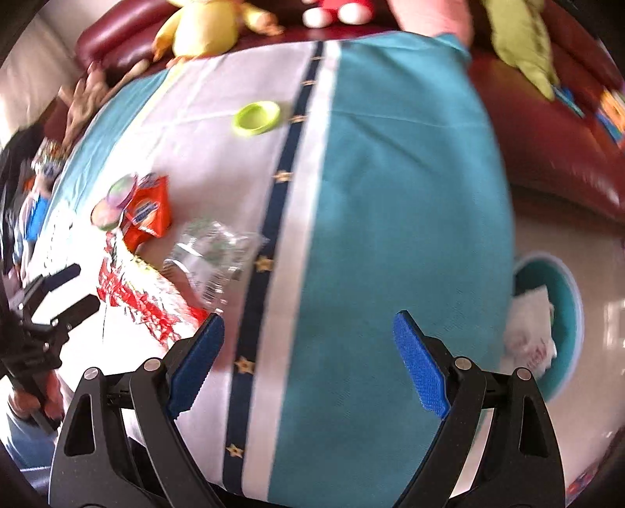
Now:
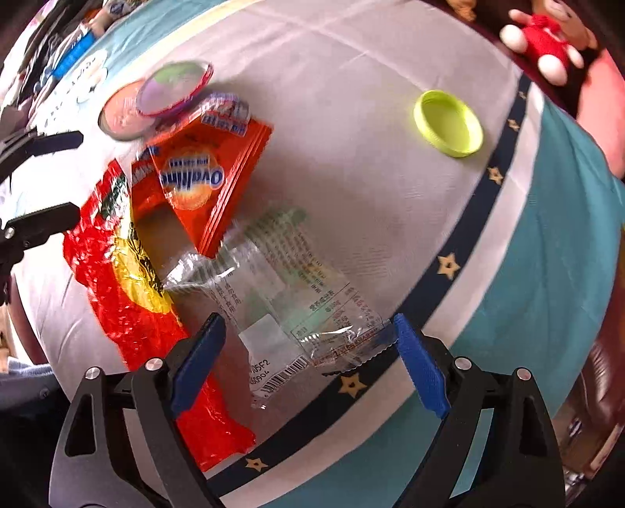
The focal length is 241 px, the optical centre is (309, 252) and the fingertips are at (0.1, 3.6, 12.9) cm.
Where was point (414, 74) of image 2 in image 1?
[233, 107]
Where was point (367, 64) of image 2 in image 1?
[207, 122]
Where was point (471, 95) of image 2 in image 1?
[271, 90]
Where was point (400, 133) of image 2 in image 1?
[232, 142]
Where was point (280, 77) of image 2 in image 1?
[170, 156]
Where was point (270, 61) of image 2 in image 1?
[163, 152]
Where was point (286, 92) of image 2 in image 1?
[176, 162]
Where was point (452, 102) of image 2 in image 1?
[255, 106]
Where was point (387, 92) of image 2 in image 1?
[220, 129]
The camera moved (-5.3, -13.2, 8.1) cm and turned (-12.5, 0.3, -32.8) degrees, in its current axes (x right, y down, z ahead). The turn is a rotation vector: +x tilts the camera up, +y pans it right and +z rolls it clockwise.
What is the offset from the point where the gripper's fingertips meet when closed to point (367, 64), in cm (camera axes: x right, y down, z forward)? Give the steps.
Same point in image 1: (207, 122)
Lens distortion: too large to triangulate
Depth ≈ 14.7 cm
Right of the camera ≈ 4.8 cm
Down from the camera ≈ -15.3 cm
From the fingertips = (right, down, depth) − fingertips = (4.8, -15.3, 14.7) − (0.1, 3.6, 12.9) = (4.7, -18.9, 1.8) cm
Between the fingers? no
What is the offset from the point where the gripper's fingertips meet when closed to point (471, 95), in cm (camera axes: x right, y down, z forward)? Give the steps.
Same point in image 1: (271, 90)
Lens distortion: large, but it has little effect on this depth
With the camera's turn undone = (271, 90) rotated by (12.5, -0.3, 32.8) degrees = (392, 8)
Disparity in y = 8 − 95 = -87 px
Pixels from centre = 8 − 252 = -244 px
Depth = (focal length × move down − pixels from centre × move ahead) ÷ disparity = (241 × (-13.2) − (-244) × 8.1) ÷ (-87) = (-3181.2 − (-1976.4)) ÷ (-87) = -1204.8 ÷ (-87) = 13.8 cm
Right of the camera ≈ 14.0 cm
Down from the camera ≈ -13.5 cm
From the fingertips = (right, down, depth) − fingertips = (14.0, -13.5, 13.8) − (0.1, 3.6, 12.9) = (13.9, -17.1, 0.9) cm
Between the fingers? no
